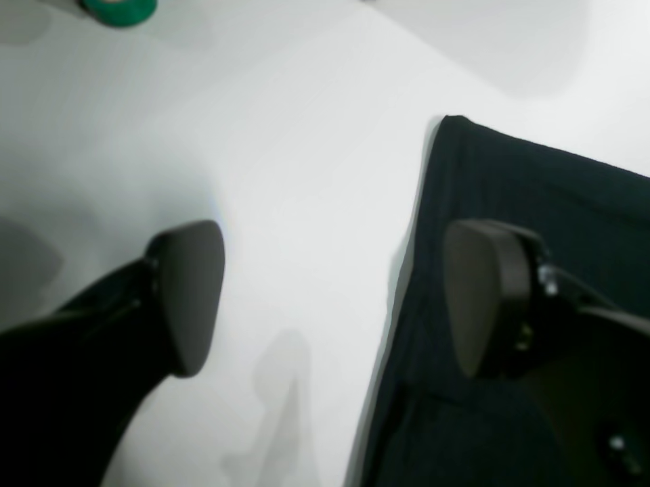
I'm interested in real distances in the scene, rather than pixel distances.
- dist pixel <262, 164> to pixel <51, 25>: 218 millimeters
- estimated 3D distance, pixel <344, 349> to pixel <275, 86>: 200 millimeters
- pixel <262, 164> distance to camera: 263 millimeters
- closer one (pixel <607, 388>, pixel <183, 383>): pixel <607, 388>
